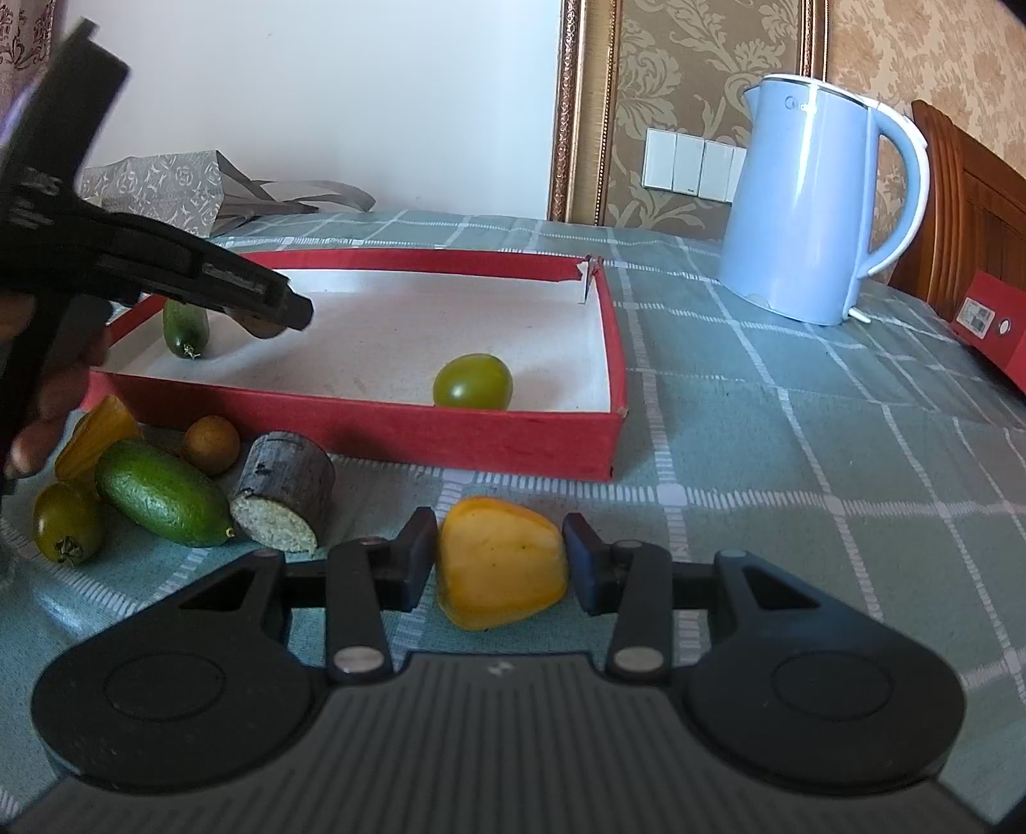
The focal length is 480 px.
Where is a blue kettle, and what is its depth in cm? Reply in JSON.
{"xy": [796, 256], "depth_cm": 35.9}
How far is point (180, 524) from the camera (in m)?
0.137
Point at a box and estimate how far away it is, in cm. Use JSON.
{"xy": [351, 380], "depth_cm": 24.8}
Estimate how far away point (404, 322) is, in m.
0.304
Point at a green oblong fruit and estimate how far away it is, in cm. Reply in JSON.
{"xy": [154, 487], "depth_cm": 13.8}
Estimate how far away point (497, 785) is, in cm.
3.6
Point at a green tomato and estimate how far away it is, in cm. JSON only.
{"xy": [475, 380], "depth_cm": 20.0}
